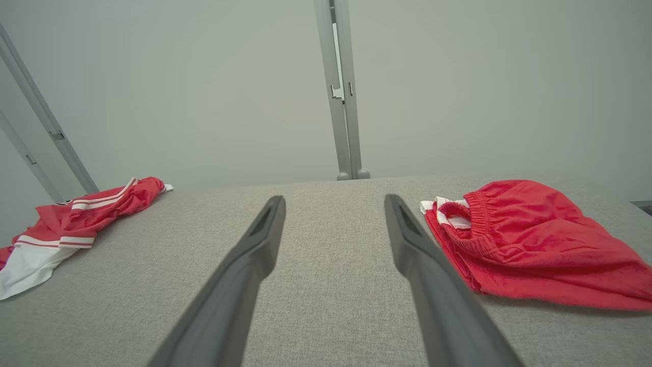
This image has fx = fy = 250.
> How much distance lies between point x=225, y=54 and the shorts at x=524, y=239, point to point?
[A] 73.4 cm [B] 22.8 cm [C] 49.7 cm [D] 33.6 cm
A
> Which lies at the greater depth: point x=483, y=164 or the shorts at x=524, y=239?
[A] point x=483, y=164 [B] the shorts at x=524, y=239
A
> How far is it from point x=321, y=184 over to point x=61, y=321?
[A] 21.5 cm [B] 12.0 cm [C] 38.6 cm
C
> Work out which of point x=321, y=184 and point x=61, y=321 is closer to the camera.
[A] point x=61, y=321 [B] point x=321, y=184
A
> How far is point x=577, y=107 from where the picture was taken?
[A] 93.4 cm [B] 144.5 cm [C] 60.3 cm
C
